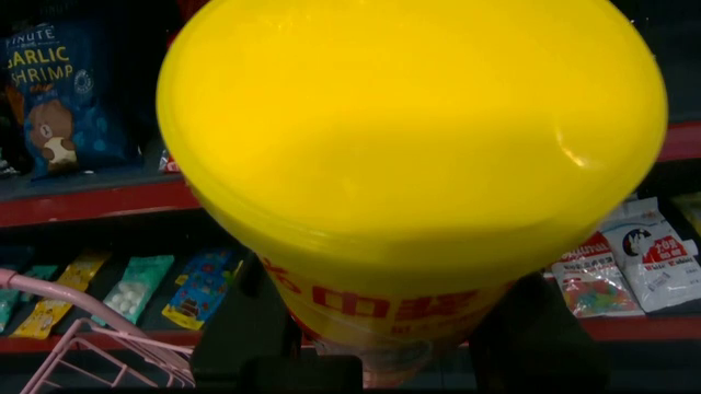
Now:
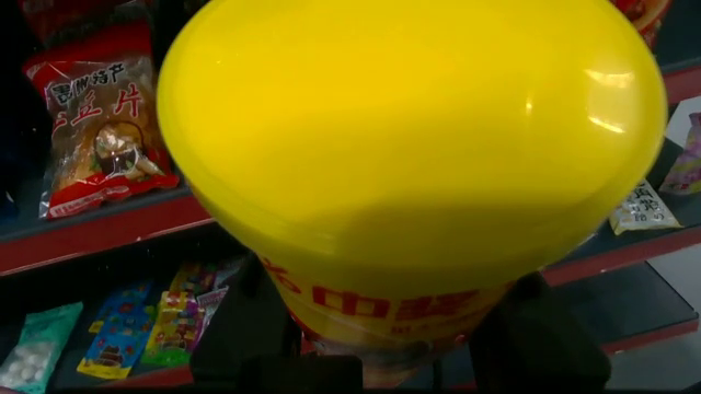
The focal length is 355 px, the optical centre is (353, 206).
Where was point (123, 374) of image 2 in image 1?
[196, 326]
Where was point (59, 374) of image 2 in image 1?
[148, 313]
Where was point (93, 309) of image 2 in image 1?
[181, 263]
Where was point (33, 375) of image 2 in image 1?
[128, 309]
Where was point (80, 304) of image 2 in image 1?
[172, 257]
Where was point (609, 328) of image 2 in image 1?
out of view
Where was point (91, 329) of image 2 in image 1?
[177, 281]
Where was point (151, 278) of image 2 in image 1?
[231, 247]
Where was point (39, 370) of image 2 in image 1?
[133, 306]
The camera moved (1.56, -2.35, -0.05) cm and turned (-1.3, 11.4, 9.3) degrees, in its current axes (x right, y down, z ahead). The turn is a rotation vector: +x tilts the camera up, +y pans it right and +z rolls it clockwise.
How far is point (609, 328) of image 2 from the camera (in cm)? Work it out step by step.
Match in image 1: out of view, so can't triangulate
Estimated depth ≈ 104.3 cm
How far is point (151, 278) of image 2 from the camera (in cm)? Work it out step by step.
Match in image 1: (231, 247)
Lens distortion: small
Without the rotation = (231, 247) rotated by (1.3, -11.4, -9.3) degrees = (155, 269)
Parallax in y = 269 − 278 = -9 px, too small to triangulate
Estimated depth ≈ 87.6 cm
